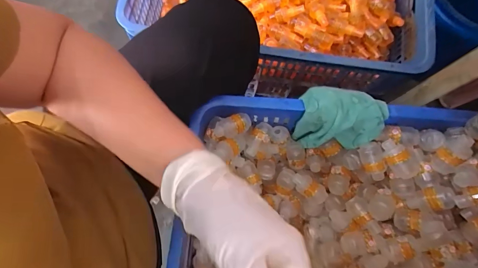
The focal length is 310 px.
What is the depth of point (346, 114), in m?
0.433
